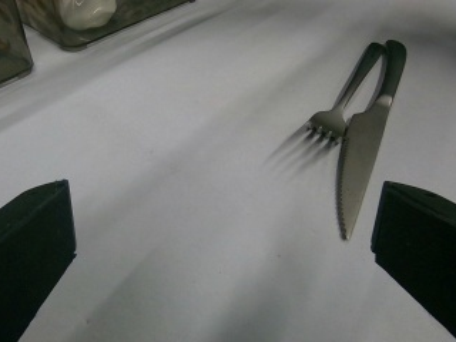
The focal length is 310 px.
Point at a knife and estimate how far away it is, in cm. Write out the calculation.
Location: (362, 141)
Opposite edges: (347, 132), (379, 142)
Size in pixels = sqrt((379 - 347)^2 + (142 - 132)^2) = 34 px
Actual size ≈ 2.0 cm
Distance from the camera = focal length * actual size / size in pixels = 310 * 2.0 / 34 = 18.2 cm
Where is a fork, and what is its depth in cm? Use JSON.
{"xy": [327, 123], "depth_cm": 19.4}
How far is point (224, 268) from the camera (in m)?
0.130
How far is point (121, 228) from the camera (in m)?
0.135
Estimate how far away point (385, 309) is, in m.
0.127
